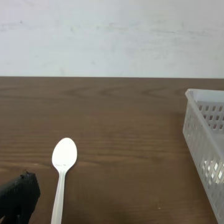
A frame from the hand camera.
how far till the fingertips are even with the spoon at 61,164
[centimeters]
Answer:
16.8 cm
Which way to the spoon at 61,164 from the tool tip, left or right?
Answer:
left
